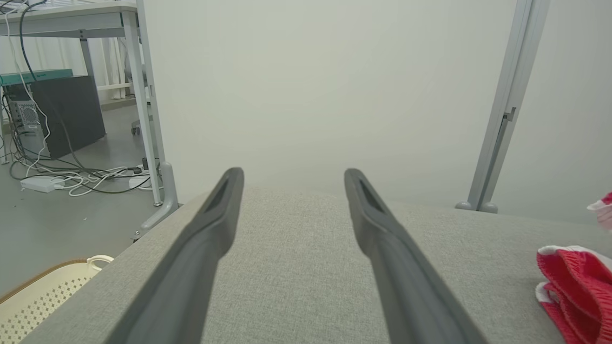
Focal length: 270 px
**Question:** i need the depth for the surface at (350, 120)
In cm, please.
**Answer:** The camera is 72.4 cm from the surface at (350, 120).

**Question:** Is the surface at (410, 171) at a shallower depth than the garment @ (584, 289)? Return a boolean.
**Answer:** false

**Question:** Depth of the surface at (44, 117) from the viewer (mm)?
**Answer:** About 1441 mm.

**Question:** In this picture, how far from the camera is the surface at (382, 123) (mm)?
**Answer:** Close to 707 mm.

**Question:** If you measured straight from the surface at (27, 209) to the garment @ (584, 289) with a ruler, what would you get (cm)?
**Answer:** 169.4 cm

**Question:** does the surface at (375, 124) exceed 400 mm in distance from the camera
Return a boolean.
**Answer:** true

